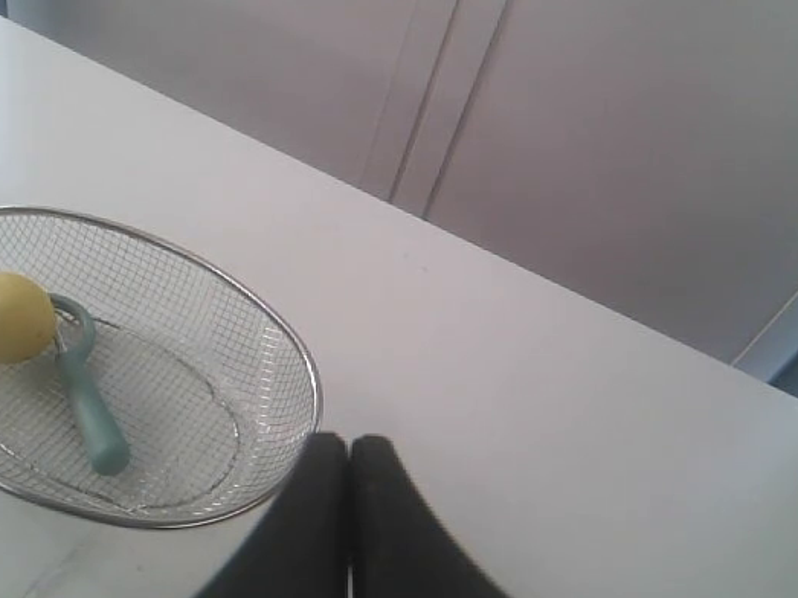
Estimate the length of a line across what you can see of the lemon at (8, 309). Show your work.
Physical span: about 5.9 cm
Edges: (8, 272), (8, 362)
Span in pixels = 362 - 272 = 90 px
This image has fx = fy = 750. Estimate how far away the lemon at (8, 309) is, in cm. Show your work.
Distance from the camera = focal length * physical span / span in pixels = 750 * 5.9 / 90 = 49.2 cm
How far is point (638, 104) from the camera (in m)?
1.048
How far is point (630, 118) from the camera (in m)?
1.064
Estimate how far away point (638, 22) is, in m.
0.985
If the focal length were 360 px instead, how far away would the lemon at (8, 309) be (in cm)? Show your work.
Distance from the camera = focal length * physical span / span in pixels = 360 * 5.9 / 90 = 23.6 cm
